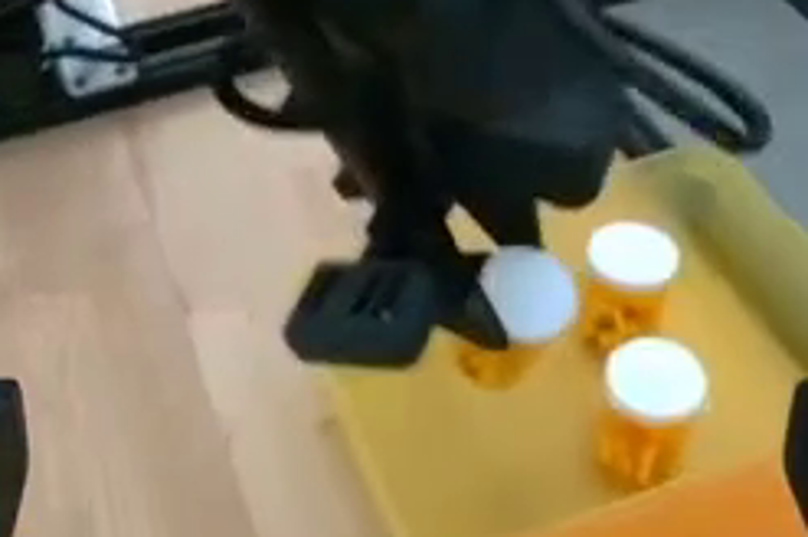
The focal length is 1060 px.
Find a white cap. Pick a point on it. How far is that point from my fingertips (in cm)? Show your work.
Where the fingertips would meet: pixel (404, 418), depth: about 10.9 cm
White cap: pixel (649, 368), depth: about 48.0 cm
Ahead = object depth - fingertip depth = 48.0 - 10.9 = 37.1 cm
Right of the fingertips: about 14.8 cm
Down from the fingertips: about 4.1 cm
Distance = sqrt(ahead^2 + right^2 + down^2) = sqrt(37.1^2 + 14.8^2 + 4.1^2) = 40.2 cm
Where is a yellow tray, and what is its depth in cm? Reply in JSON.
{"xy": [475, 463], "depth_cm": 53.1}
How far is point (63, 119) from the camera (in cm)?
75.2
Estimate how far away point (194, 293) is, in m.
0.630
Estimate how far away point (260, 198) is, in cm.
68.3
